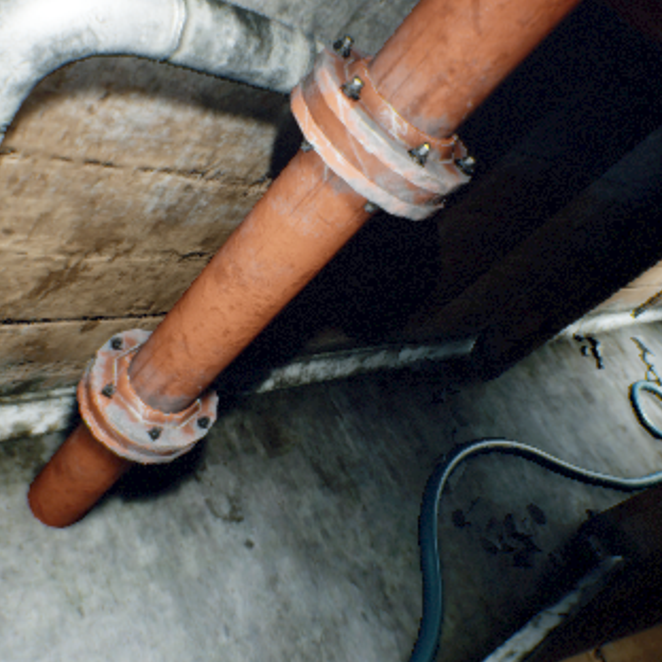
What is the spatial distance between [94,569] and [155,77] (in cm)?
168

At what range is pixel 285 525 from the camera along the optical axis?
2.95 m

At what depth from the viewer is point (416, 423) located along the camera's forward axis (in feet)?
13.2

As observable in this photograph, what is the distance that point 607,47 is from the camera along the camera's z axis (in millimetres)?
2274

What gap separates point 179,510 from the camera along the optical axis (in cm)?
265

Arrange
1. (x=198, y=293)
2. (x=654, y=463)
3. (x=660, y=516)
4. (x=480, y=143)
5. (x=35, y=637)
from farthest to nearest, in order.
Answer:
(x=654, y=463), (x=660, y=516), (x=480, y=143), (x=35, y=637), (x=198, y=293)

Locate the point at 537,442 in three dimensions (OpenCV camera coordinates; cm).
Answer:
(141, 76, 479)

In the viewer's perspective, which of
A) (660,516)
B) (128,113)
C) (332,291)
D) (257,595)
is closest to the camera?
(128,113)

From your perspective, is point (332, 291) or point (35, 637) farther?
point (332, 291)

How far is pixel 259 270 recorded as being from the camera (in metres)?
1.52

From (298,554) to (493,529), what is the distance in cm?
144

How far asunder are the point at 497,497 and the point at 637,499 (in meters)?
0.87

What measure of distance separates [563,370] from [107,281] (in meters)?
4.65

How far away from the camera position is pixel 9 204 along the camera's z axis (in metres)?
1.52

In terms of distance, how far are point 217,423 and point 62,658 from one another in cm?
117

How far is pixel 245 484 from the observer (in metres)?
2.93

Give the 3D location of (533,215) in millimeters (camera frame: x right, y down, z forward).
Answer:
(973, -566, 3334)

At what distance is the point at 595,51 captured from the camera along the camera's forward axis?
7.42 ft

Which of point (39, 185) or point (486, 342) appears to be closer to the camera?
point (39, 185)

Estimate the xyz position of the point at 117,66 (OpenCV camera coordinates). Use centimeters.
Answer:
(-44, -54, 134)

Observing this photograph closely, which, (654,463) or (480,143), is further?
(654,463)

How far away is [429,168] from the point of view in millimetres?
1266

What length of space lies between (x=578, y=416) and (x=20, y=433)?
14.2 ft
